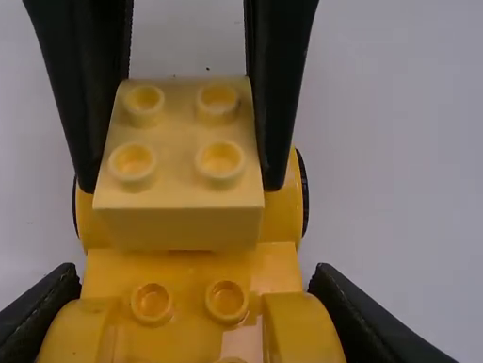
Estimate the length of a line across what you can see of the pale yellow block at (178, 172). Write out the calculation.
Actual size ≈ 4.1 cm
Edge pixels: (178, 78), (178, 250)
Size in pixels = 250 - 78 = 172 px
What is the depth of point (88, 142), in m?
0.08
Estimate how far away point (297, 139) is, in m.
0.14
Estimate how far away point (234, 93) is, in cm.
8.5
